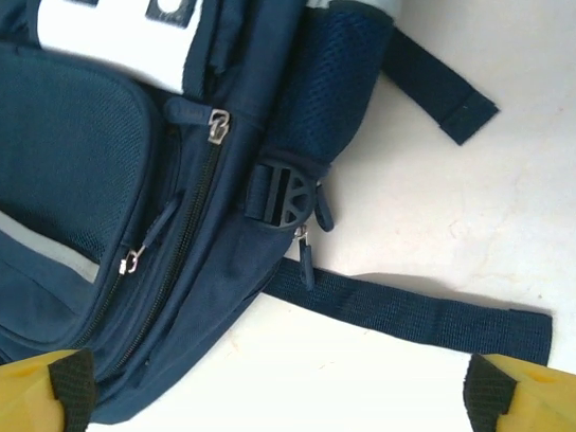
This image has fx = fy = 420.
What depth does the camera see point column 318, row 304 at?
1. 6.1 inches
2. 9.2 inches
2.
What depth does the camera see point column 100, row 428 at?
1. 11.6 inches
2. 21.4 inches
1.
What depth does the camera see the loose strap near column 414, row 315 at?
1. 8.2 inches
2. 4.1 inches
1.
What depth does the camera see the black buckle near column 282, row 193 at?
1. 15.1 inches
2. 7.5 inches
2.
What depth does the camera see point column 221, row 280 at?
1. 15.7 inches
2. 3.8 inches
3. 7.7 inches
3.
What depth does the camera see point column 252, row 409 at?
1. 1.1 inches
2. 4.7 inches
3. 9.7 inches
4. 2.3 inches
3.
